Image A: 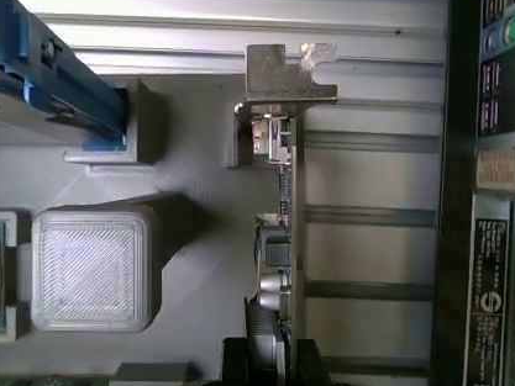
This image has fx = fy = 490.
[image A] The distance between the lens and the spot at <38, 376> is 9.6 in.
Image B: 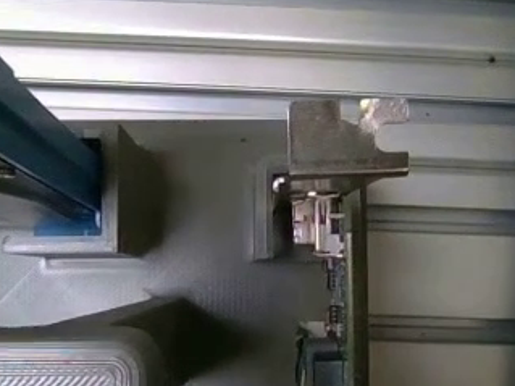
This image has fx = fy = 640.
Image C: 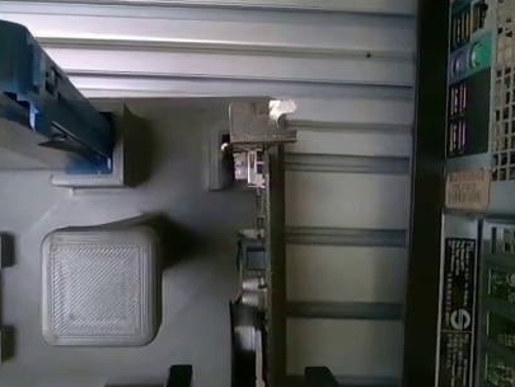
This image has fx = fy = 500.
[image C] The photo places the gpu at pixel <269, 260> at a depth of 7.5 in.
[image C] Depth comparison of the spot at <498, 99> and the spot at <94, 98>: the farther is the spot at <94, 98>.
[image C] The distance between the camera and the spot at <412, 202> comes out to 10.4 in.
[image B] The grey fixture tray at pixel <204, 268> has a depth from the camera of 8.6 in.
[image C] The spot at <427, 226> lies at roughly 10.4 in from the camera.
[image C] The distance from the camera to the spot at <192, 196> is 10.2 in.
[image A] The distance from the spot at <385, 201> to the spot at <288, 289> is 5.1 in.
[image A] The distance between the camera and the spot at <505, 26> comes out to 8.6 in.
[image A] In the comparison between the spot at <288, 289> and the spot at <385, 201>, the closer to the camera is the spot at <288, 289>.
